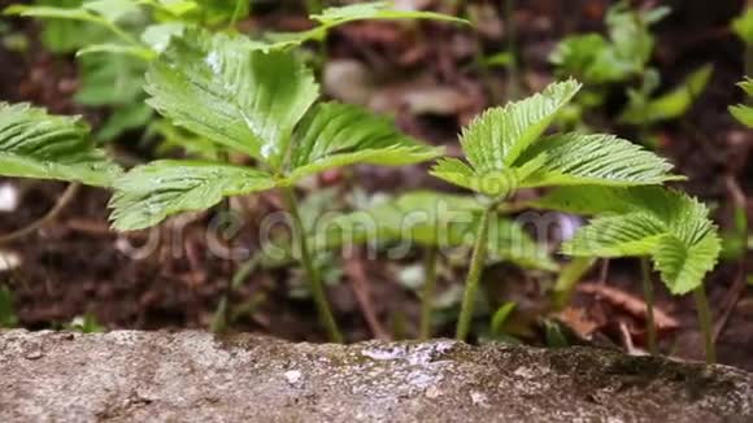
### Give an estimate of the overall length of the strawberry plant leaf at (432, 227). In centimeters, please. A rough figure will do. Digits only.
8

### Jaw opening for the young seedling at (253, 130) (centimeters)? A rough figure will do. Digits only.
9

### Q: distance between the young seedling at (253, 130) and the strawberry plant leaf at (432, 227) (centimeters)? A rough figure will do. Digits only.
9

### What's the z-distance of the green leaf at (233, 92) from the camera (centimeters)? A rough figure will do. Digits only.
46

